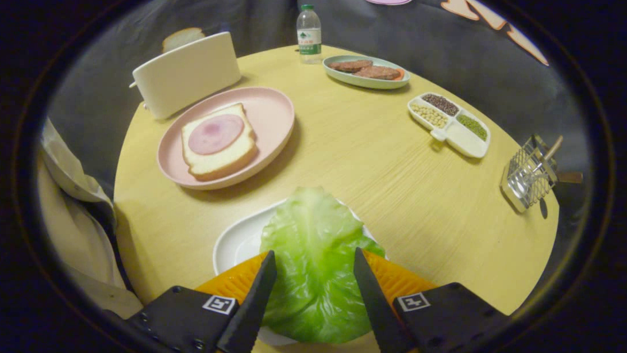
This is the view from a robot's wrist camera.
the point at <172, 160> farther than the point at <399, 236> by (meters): 0.05
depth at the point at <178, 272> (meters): 0.14
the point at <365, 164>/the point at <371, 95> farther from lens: point at <371, 95>
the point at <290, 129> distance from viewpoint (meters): 0.21
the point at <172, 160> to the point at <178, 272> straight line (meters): 0.17
